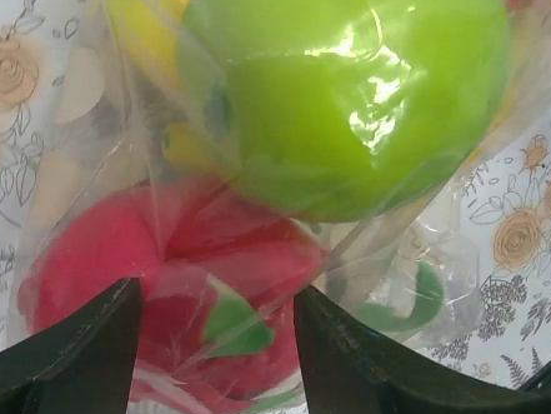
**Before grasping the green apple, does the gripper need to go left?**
No

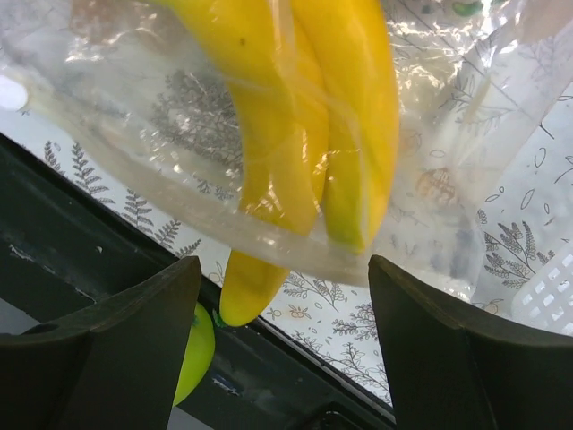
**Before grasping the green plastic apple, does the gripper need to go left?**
Yes

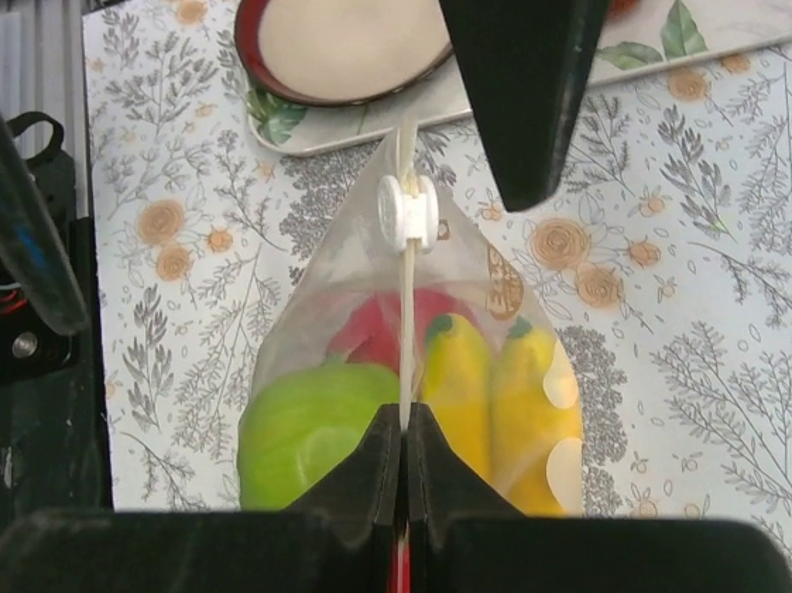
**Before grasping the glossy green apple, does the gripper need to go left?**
Yes

